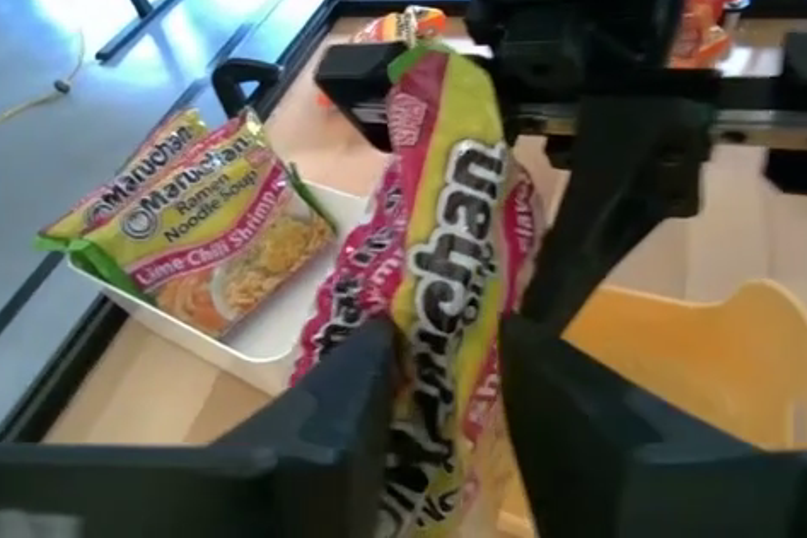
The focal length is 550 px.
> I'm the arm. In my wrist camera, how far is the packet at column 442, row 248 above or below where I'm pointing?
1.7 cm up
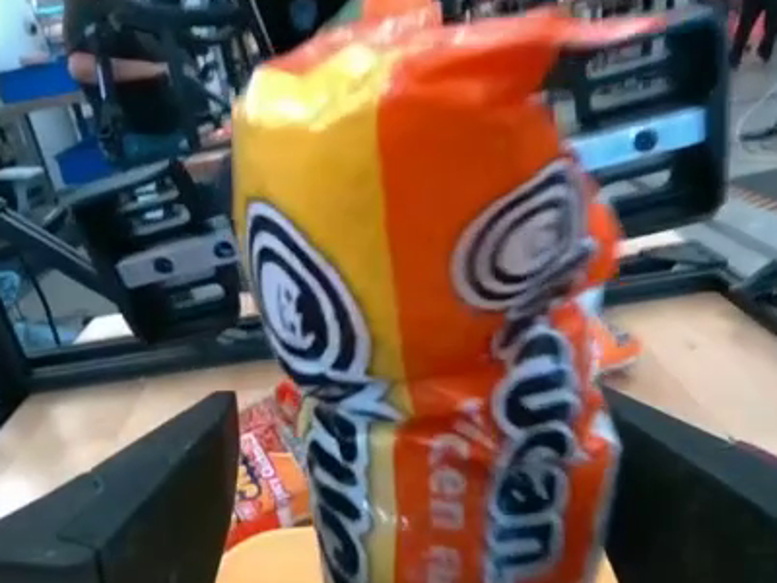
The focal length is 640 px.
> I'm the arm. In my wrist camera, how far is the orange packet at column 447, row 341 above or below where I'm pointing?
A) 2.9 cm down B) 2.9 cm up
B
